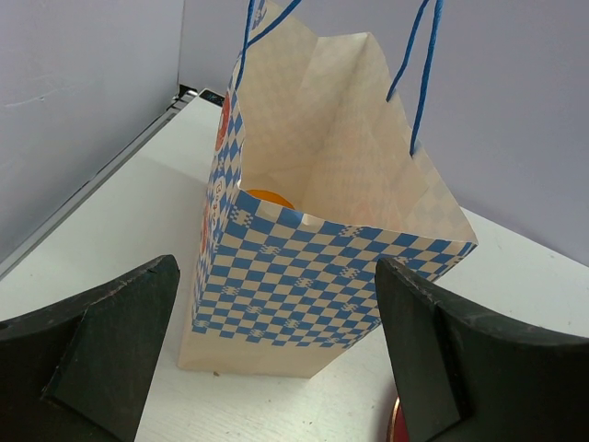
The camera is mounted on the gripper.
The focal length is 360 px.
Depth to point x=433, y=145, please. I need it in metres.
0.663 m
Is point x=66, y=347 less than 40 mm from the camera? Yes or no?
no
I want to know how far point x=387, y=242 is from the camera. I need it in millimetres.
208 mm
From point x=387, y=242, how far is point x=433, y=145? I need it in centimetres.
52.5 cm
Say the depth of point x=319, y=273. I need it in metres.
0.235 m
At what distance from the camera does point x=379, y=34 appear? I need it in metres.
0.561 m
